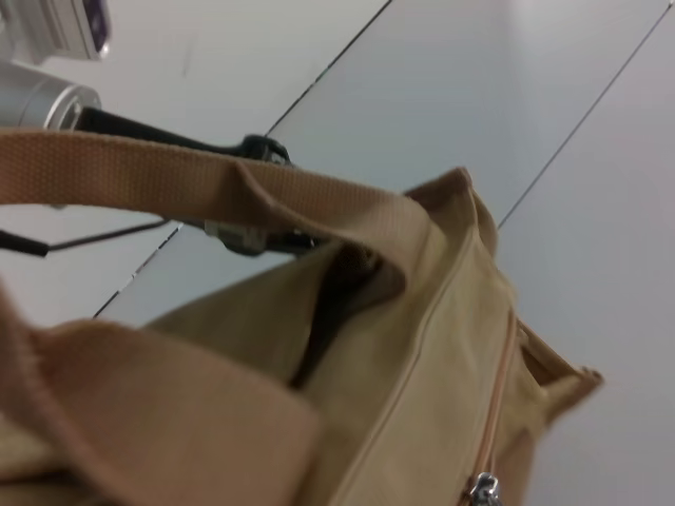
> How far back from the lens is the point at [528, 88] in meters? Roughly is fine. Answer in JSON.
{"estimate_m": 0.83}
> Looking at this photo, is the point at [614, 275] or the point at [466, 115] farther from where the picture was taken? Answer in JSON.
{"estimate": "point at [466, 115]"}
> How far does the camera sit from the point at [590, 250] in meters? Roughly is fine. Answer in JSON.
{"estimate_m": 0.68}
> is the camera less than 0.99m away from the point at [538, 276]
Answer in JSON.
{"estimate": true}
